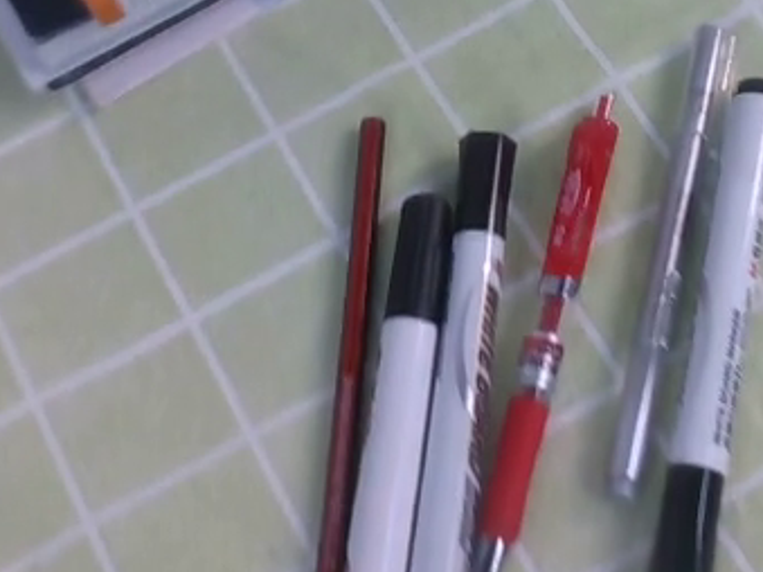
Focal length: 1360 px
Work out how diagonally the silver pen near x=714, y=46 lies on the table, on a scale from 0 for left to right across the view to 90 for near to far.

75°

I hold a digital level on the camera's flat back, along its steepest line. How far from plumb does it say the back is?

70°

